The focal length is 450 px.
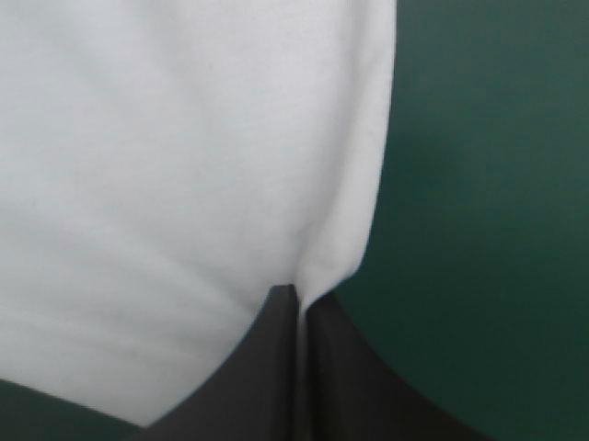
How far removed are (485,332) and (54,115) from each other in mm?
208

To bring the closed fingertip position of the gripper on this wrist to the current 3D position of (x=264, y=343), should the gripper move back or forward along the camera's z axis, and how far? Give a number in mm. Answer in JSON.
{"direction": "back", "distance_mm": 33}

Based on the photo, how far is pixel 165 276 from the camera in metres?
0.186

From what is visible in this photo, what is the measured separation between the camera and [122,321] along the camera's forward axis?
7.54 inches

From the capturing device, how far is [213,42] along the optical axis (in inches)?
7.08

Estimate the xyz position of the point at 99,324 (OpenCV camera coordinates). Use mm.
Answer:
(-81, 53, 193)

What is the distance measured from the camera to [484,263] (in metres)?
0.201

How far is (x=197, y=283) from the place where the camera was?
0.609 ft

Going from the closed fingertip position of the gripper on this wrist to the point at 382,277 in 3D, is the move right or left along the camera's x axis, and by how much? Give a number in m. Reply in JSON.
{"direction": "right", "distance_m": 0.039}

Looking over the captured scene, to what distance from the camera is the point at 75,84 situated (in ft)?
0.604

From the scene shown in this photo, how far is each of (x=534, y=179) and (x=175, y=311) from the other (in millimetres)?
158

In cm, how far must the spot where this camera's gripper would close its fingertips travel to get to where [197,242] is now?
7.6

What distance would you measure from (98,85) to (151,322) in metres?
0.099

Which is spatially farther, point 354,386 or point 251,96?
point 251,96

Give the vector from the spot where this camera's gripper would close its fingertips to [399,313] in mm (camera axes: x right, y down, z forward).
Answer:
(48, 21, 90)

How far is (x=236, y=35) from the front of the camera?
0.179 meters

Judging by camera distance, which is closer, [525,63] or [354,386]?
[354,386]

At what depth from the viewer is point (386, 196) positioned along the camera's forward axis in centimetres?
20.0

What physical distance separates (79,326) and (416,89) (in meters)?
0.172

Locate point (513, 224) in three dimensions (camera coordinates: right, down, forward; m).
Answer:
(0.094, 0.011, 0.196)

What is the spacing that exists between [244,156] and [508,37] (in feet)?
0.370

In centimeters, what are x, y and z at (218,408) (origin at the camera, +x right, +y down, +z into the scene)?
(-1.1, 3.1, 6.8)

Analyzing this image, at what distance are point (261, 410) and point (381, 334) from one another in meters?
0.161

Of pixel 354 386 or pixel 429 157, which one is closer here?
pixel 354 386

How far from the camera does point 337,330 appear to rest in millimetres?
94
